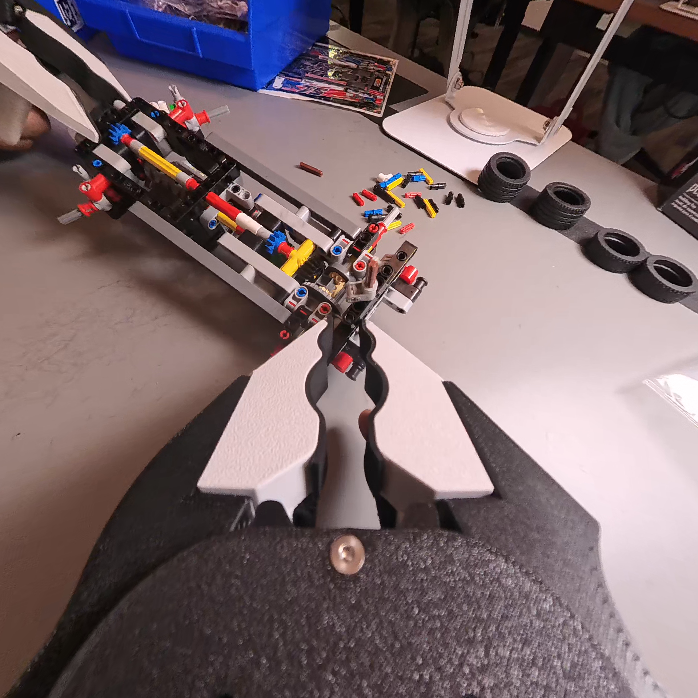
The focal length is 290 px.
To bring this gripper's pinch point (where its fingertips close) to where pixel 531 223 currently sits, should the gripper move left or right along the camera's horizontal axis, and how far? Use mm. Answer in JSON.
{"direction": "right", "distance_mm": 175}

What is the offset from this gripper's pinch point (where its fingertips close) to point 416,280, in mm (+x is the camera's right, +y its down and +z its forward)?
(37, -23, 6)

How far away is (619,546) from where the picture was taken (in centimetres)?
14.9

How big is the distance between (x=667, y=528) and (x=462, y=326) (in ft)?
0.500

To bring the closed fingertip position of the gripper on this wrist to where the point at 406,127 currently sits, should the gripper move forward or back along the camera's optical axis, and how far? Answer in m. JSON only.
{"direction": "forward", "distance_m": 0.189}

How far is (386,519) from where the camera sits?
0.145 meters

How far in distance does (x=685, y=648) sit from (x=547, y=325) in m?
0.175

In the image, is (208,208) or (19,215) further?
(19,215)

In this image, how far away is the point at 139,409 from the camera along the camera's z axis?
15.9cm

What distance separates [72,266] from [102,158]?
75 millimetres

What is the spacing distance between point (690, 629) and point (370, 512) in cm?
15.4

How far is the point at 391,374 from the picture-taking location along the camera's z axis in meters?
0.097

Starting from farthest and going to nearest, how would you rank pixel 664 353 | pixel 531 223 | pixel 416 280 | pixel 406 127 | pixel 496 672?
1. pixel 406 127
2. pixel 531 223
3. pixel 664 353
4. pixel 416 280
5. pixel 496 672

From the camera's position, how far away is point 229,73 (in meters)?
0.340

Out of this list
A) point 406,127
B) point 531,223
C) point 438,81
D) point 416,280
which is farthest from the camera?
point 438,81

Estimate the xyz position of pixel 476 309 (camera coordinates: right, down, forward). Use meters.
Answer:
(0.095, -0.029, 0.219)

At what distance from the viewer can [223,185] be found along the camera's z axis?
0.575 ft

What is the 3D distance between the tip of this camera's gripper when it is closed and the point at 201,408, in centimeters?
9.5

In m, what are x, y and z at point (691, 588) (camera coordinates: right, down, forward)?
(0.168, 0.117, 0.143)

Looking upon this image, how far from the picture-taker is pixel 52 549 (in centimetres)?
12.6

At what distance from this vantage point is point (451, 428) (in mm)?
77

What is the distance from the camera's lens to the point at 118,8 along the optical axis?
1.003 feet

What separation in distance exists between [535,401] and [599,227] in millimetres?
224

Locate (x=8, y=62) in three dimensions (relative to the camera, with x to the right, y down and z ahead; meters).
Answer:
(-0.183, -0.154, 0.158)

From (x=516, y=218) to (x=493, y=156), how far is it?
0.063 metres

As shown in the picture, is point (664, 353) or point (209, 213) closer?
point (209, 213)
